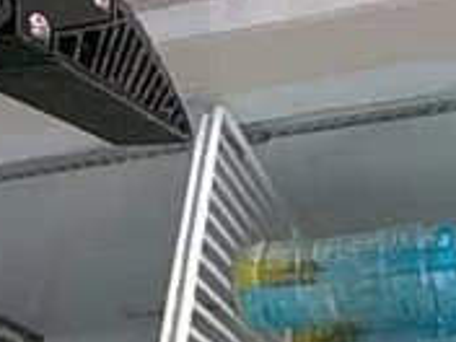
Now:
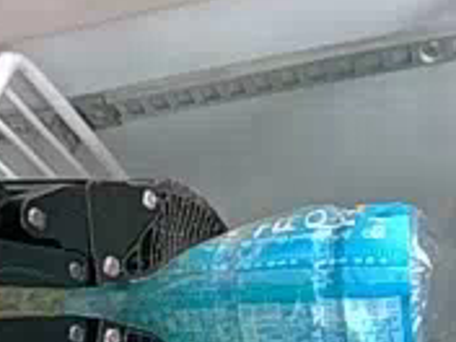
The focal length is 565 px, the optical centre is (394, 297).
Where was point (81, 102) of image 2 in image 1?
[248, 128]
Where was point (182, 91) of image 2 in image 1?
[314, 122]
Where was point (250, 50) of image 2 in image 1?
[363, 99]
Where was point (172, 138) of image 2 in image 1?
[300, 148]
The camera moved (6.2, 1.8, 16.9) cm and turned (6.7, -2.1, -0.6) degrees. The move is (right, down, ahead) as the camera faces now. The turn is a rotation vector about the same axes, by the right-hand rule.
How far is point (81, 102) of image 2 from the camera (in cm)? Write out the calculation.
Match in image 1: (248, 128)
Lens distortion: small
Corrected for the turn = (248, 128) rotated by (-6.7, 2.1, 0.6) degrees = (275, 198)
Shift in x = 275 − 81 = 194 px
Pixels from centre = 275 − 394 = -119 px
Depth = (focal length × move right − pixels from centre × move ahead) ÷ shift = (565 × 6.2 − (-119) × 16.9) ÷ 194 = (3503 − (-2011.1)) ÷ 194 = 5514.1 ÷ 194 = 28.4 cm
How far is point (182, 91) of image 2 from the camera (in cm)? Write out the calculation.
Match in image 1: (314, 122)
Lens distortion: small
Corrected for the turn = (314, 122) rotated by (-6.7, 2.1, 0.6) degrees = (338, 192)
Shift in x = 338 − 182 = 156 px
Pixels from centre = 338 − 394 = -56 px
Depth = (focal length × move right − pixels from centre × move ahead) ÷ shift = (565 × 6.2 − (-56) × 16.9) ÷ 156 = (3503 − (-946.4)) ÷ 156 = 4449.4 ÷ 156 = 28.5 cm
